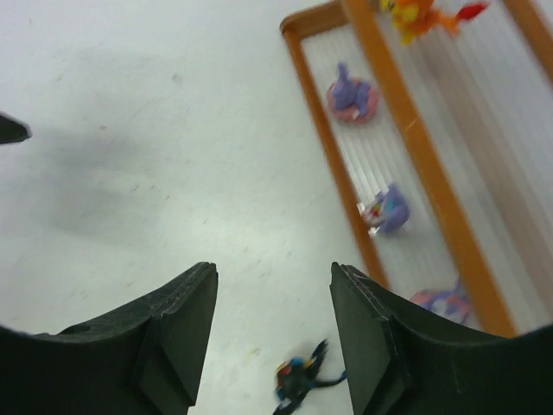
Once the picture is rotated 180 degrees, which would have the smaller top-origin y pixel value, the purple toy located at 389,212 or the orange winged toy located at 413,16?

the purple toy

To come at the orange winged toy located at 413,16 from its side facing away from the gripper, should you approach it from its left or right, in the camera's view?

right

For a vector drawn from the black toy located at 296,373 to the purple toy located at 389,212 in image coordinates, does its horizontal component point left or right?

right

Cutting the photo along a vertical line between the orange winged toy located at 413,16 and the black toy located at 296,373, which half, right or left, would the black toy located at 296,373 end up in?

left

